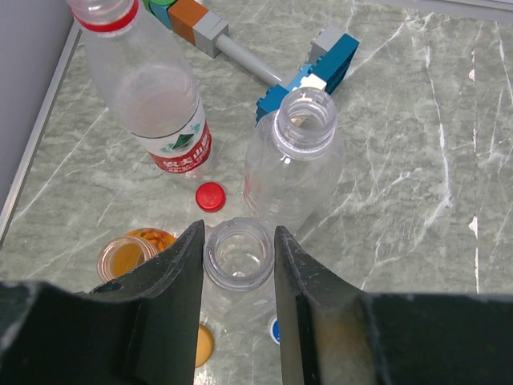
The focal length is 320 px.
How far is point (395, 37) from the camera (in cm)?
40.7
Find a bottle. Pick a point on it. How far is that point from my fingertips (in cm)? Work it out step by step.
Where the fingertips would meet: pixel (243, 231), depth ≈ 14.9 cm
Bottle: pixel (141, 72), depth ≈ 17.9 cm
Ahead = object depth - fingertip depth = 17.9 - 14.9 = 3.0 cm
Right of the fingertips ≈ -5.9 cm
Down from the fingertips ≈ -8.8 cm
Total distance = sqrt(ahead^2 + right^2 + down^2) = sqrt(3.0^2 + (-5.9)^2 + (-8.8)^2) = 11.0 cm
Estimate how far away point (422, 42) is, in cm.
40.5
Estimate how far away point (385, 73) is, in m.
0.392
